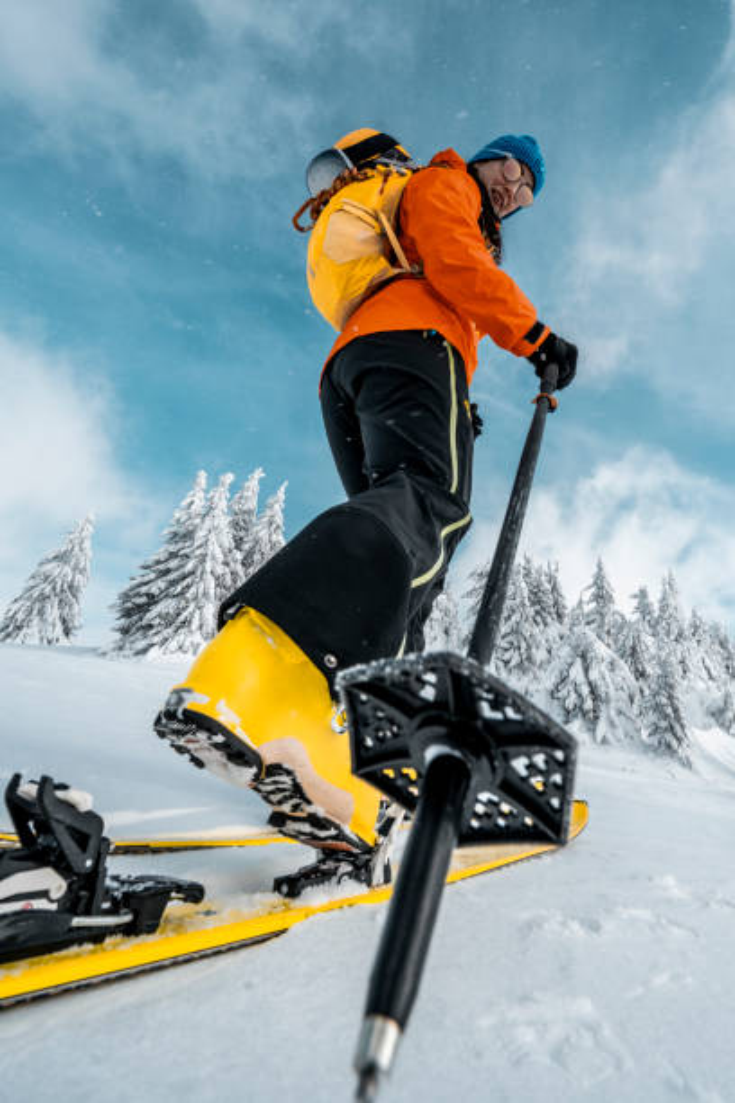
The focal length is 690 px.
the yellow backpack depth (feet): 5.4
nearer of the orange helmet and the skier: skier
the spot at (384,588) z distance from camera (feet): 4.2
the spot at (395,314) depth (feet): 5.3
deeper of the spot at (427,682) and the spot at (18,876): spot at (18,876)
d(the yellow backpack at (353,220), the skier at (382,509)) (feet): 2.6
